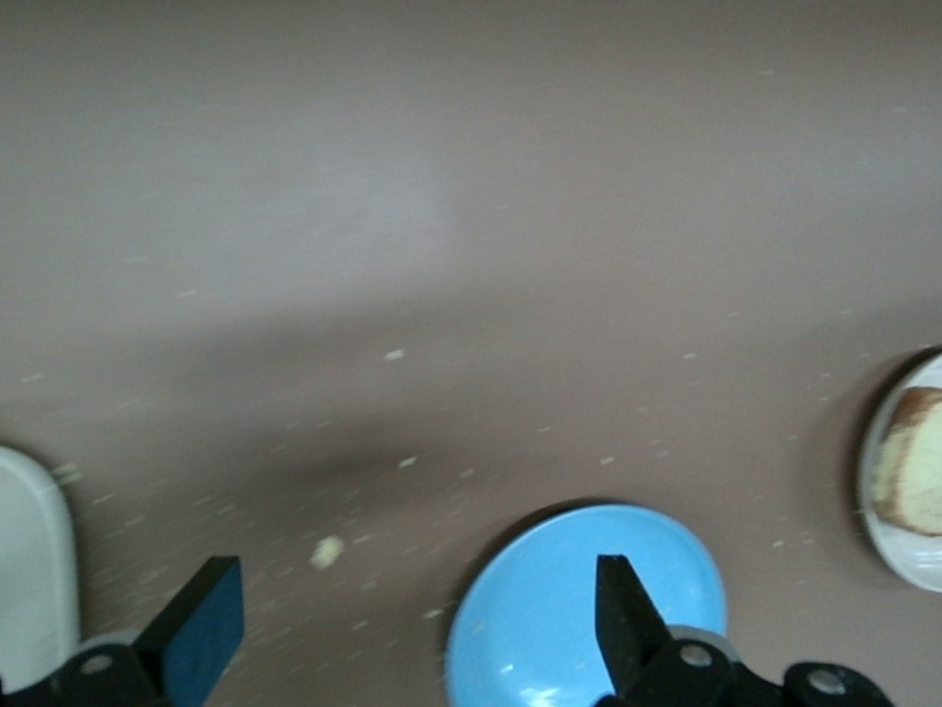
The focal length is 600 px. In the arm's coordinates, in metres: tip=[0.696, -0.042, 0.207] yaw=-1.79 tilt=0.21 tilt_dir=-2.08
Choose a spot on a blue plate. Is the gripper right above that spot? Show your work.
Blue plate: pixel (521, 645)
Spot straight below the gripper: (372, 393)
Error right in the picture ≈ 0.094 m
Error up in the picture ≈ -0.182 m
Picture right, in the arm's axes = (cos(yaw), sin(yaw)) = (cos(-1.79), sin(-1.79)) = (-0.217, -0.976)
Picture up, in the arm's axes = (-sin(yaw), cos(yaw)) = (0.976, -0.217)
Move = error right * picture right + error up * picture up = 0.094 * (-0.217, -0.976) + (-0.182) * (0.976, -0.217) = (-0.198, -0.052) m
Target = tip + move = (0.696, -0.042) + (-0.198, -0.052) = (0.498, -0.094) m
Length of the move = sqrt((-0.198)^2 + (-0.052)^2) = 0.205 m
Lined up (within 0.02 m)? 0.205 >= 0.02, so no
